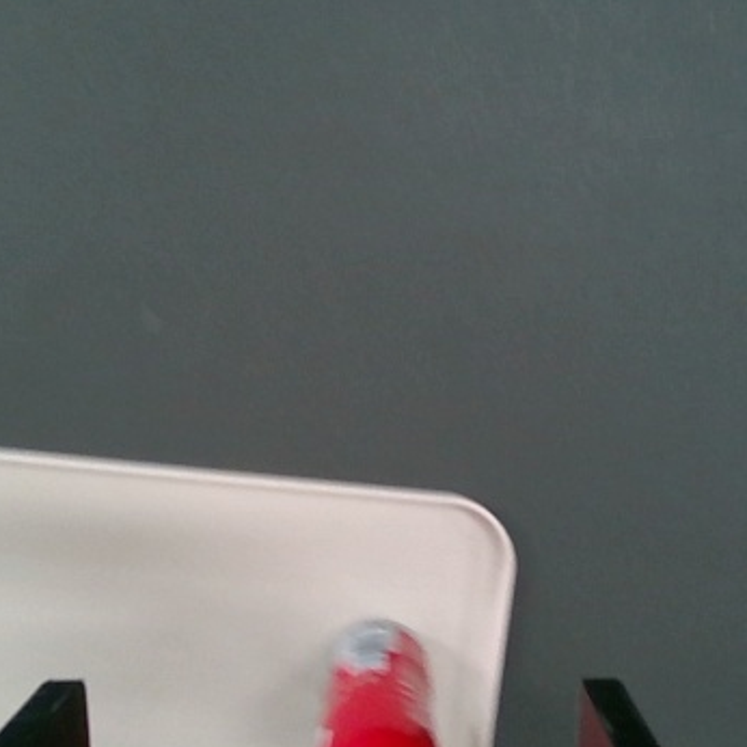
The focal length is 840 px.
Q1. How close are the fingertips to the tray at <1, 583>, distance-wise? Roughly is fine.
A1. Approximately 12 inches.

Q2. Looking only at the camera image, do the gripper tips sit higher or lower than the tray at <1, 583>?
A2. Lower.

